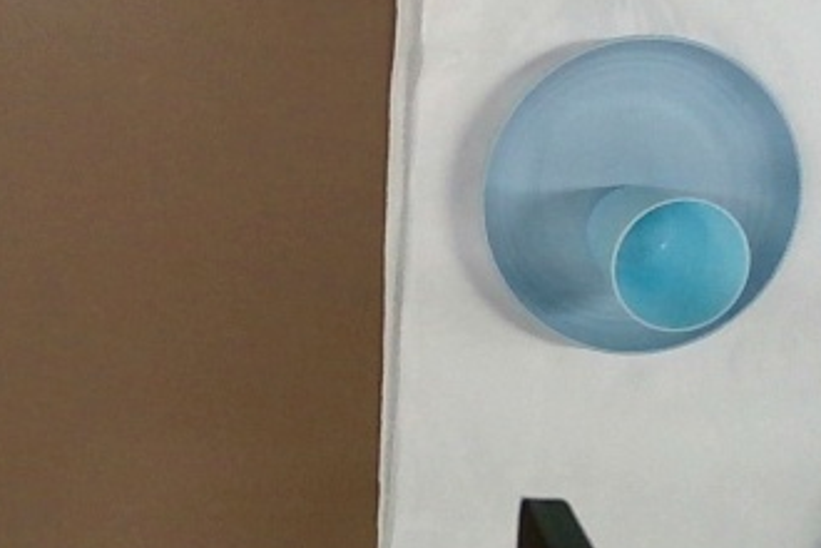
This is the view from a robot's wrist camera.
The vertical direction in the picture that takes the blue plate near x=585, y=115 to the cup is down.
the way the blue plate near x=585, y=115 has to move sideways to be horizontally centred in the shot: left.
